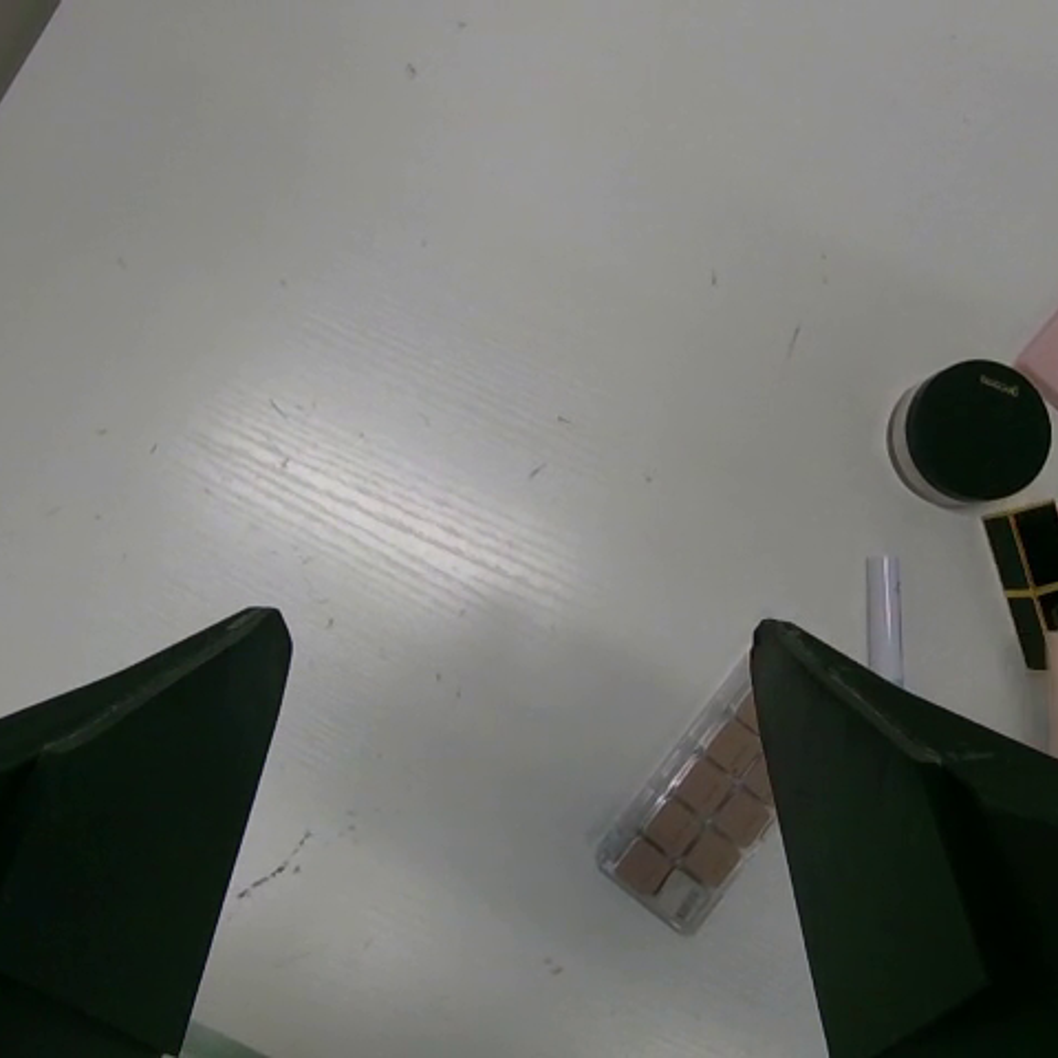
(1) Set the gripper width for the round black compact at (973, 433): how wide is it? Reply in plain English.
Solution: The breadth of the round black compact at (973, 433) is about 6.7 cm.
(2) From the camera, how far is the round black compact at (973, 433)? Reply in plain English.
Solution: Measured from the camera, the round black compact at (973, 433) is 37.0 cm away.
